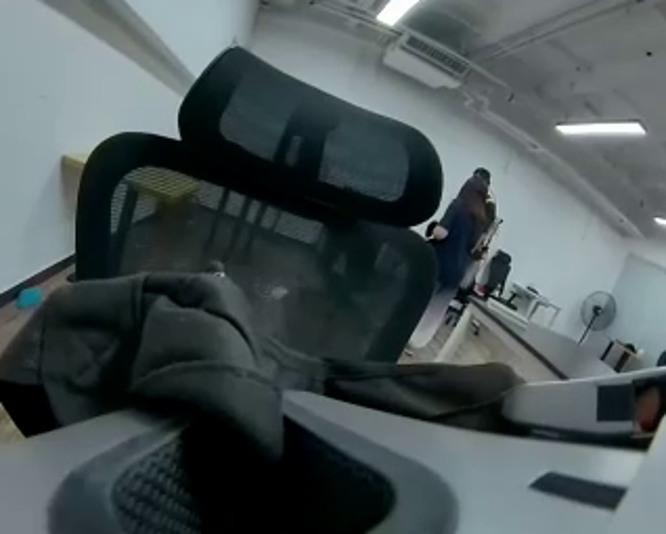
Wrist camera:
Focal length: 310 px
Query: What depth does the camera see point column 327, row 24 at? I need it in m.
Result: Estimated at 3.518 metres.
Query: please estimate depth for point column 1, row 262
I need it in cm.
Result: Roughly 80.9 centimetres from the viewpoint.
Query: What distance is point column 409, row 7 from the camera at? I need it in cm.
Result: It's about 234.2 centimetres away.
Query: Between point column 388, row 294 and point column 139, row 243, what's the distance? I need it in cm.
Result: Around 36.1 centimetres, point to point.
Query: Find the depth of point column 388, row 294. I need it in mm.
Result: Close to 498 millimetres.
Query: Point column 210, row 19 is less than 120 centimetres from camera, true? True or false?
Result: False
